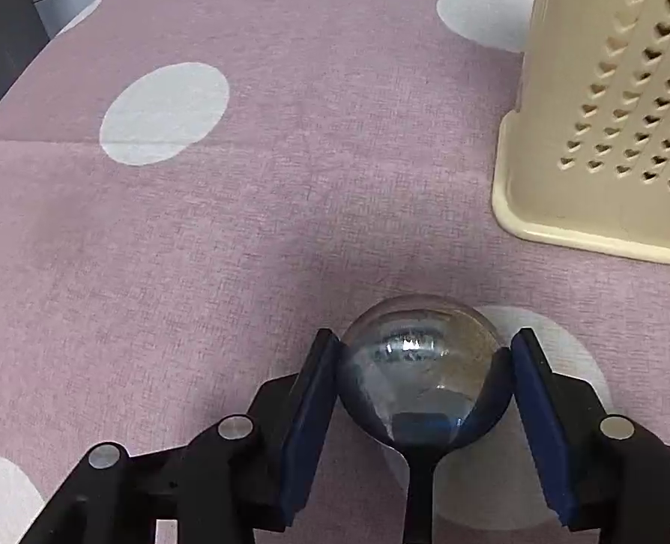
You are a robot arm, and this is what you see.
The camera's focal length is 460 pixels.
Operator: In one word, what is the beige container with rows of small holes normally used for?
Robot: Storage
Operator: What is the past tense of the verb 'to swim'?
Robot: Swam
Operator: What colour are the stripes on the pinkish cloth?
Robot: No stripes; it has white dots.
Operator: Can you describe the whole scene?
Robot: A black gripper with dark blue pads holds a shiny, rounded metal utensil with a dark handle. Below it is a dusty pink cloth with large white spots. Part of a beige container with small heart-shaped holes stands at the upper right.
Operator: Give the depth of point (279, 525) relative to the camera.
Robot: Somewhere near 72 millimetres.
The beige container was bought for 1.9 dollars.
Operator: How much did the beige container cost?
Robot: 1.9 dollars
